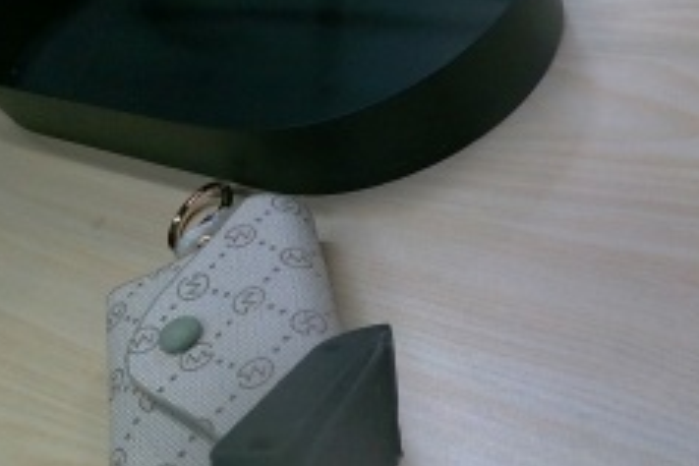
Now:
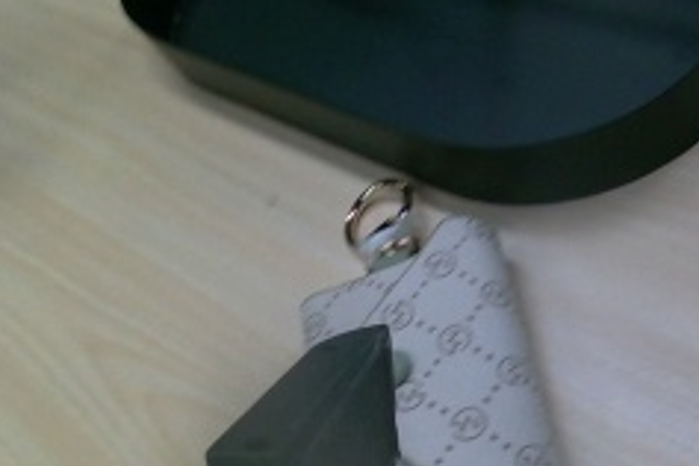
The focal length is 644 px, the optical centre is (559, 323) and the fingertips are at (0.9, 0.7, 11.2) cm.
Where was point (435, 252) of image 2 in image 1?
[235, 225]
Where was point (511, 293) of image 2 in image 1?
[318, 260]
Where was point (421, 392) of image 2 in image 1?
[210, 352]
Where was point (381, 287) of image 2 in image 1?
[181, 266]
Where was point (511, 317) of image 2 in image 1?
[313, 277]
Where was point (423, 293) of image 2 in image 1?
[220, 263]
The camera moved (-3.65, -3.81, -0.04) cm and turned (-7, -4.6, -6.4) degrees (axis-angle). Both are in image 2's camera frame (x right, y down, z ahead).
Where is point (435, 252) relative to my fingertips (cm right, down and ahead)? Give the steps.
In image 1: (235, 225)
Lens distortion: small
Without the rotation = (235, 225) rotated by (7, 4.6, 6.4) degrees = (306, 115)
Shift in y = 115 - 252 = -137 px
Pixels from centre = 115 - 323 = -208 px
Depth = (focal length * move down - pixels from centre * move ahead) / shift = (644 * (-3.81) - (-208) * (-0.04)) / (-137) = (-2453.64 - 8.32) / (-137) = -2461.96 / (-137) = 18.0 cm
Right of the camera = (x - centre x) * depth / focal length = (435 - 559) * 18.0 / 644 = -3.5 cm
Down from the camera = (y - centre y) * depth / focal length = (252 - 323) * 18.0 / 644 = -2.0 cm
From the fingertips = (right, down, depth) - fingertips = (-3.5, -2.0, 18.0) - (0.9, 0.7, 11.2) = (-4.4, -2.7, 6.8) cm
Between the fingers? no
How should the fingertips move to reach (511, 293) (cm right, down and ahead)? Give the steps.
In image 1: (318, 260)
Lens distortion: small
Without the rotation = (318, 260) rotated by (7, 4.6, 6.4) degrees = (384, 158)
Shift in y = 158 - 293 = -135 px
Pixels from centre = 158 - 323 = -165 px
Depth = (focal length * move down - pixels from centre * move ahead) / shift = (644 * (-3.81) - (-165) * (-0.04)) / (-135) = (-2453.64 - 6.6) / (-135) = -2460.24 / (-135) = 18.2 cm
Right of the camera = (x - centre x) * depth / focal length = (511 - 559) * 18.2 / 644 = -1.4 cm
Down from the camera = (y - centre y) * depth / focal length = (293 - 323) * 18.2 / 644 = -0.8 cm
From the fingertips = (right, down, depth) - fingertips = (-1.4, -0.8, 18.2) - (0.9, 0.7, 11.2) = (-2.3, -1.5, 7.0) cm
Between the fingers? no
